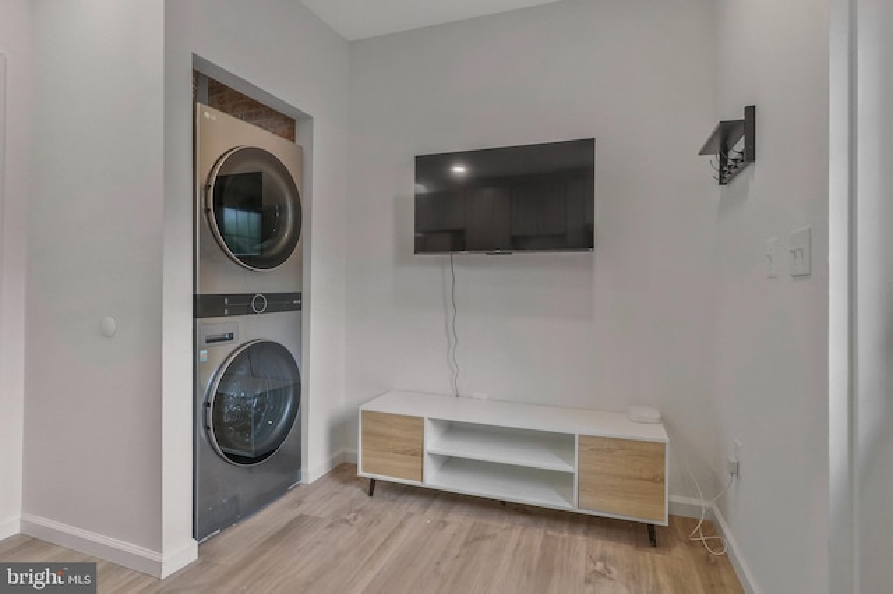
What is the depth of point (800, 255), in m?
1.20
